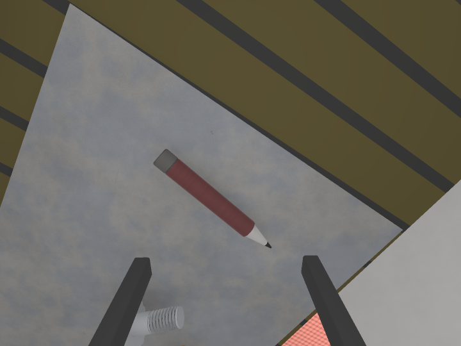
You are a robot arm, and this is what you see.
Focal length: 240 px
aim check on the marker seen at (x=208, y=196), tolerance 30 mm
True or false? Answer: true
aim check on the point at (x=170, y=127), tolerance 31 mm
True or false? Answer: false
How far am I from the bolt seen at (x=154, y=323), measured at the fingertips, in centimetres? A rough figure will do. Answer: about 14 cm
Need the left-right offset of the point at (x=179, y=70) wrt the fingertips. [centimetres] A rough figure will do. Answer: 3 cm left
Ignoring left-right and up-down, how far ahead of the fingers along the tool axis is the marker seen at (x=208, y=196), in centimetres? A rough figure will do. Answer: about 7 cm
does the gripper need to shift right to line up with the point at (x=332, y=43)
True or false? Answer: true
